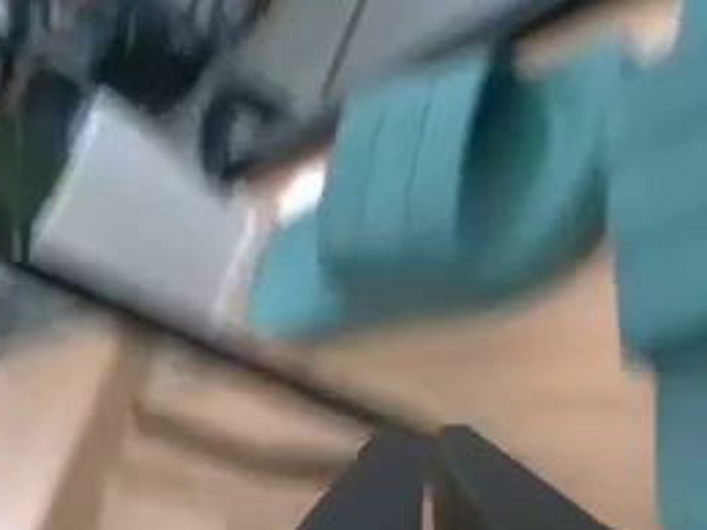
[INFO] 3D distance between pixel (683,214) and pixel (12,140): 450 mm
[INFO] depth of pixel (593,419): 291 mm
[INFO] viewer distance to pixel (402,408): 386 mm
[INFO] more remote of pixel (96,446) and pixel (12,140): Pixel (12,140)
